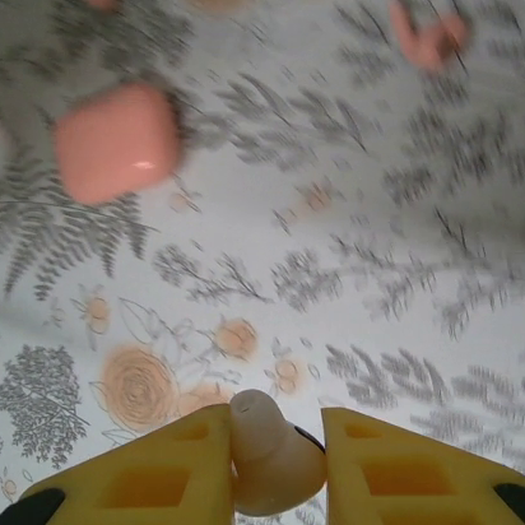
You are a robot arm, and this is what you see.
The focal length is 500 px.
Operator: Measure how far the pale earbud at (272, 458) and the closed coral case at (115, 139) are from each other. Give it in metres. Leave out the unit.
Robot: 0.166
